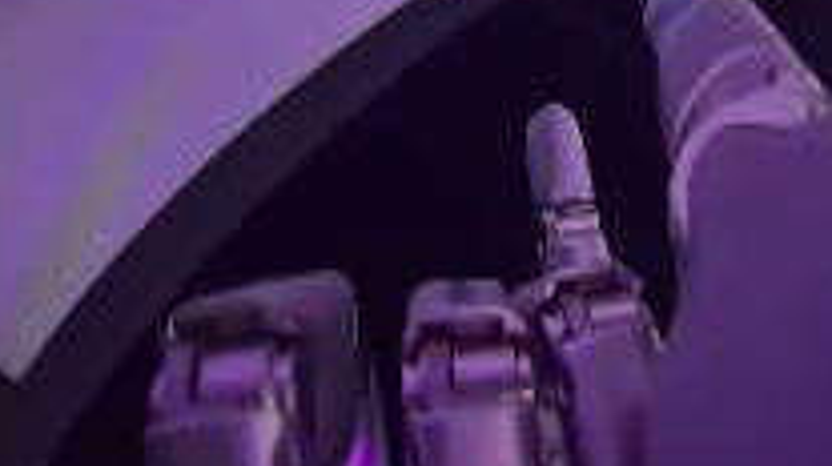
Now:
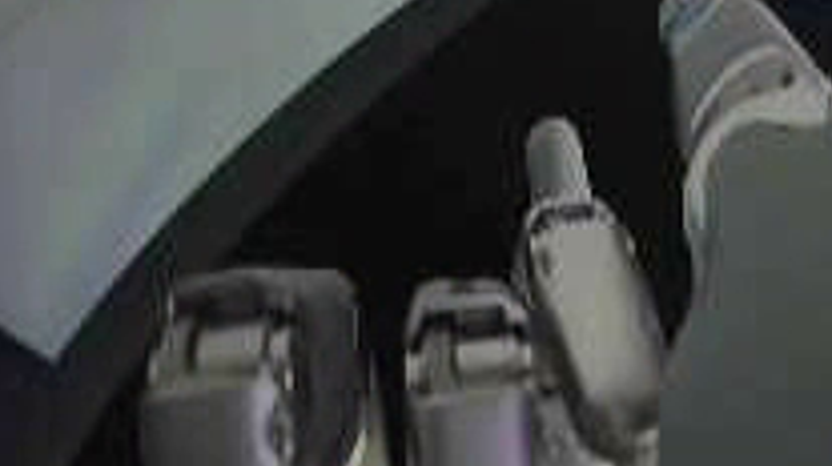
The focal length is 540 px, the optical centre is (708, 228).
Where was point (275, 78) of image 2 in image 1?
[228, 108]
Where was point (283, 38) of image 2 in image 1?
[234, 70]
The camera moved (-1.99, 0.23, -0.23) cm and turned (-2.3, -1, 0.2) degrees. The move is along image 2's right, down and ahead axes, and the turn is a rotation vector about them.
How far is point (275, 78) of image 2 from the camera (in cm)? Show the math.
Same point in image 1: (228, 108)
Lens distortion: too large to triangulate
Estimated depth ≈ 15.9 cm
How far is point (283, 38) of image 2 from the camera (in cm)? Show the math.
Same point in image 1: (234, 70)
Lens distortion: too large to triangulate
Estimated depth ≈ 15.0 cm
